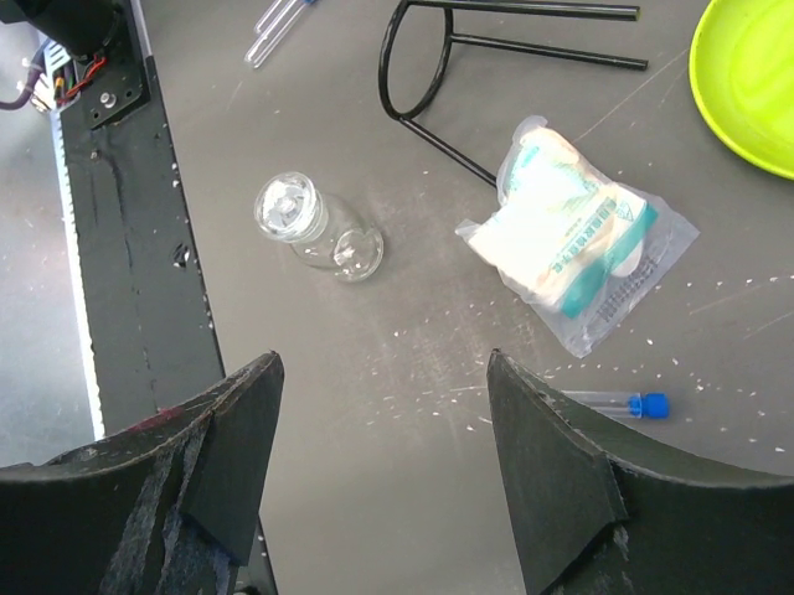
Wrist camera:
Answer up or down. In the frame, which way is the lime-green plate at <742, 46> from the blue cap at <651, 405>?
up
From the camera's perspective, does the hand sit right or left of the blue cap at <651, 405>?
left
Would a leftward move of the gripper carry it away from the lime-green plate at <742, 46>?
Yes
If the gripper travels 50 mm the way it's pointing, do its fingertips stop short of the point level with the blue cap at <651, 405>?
No
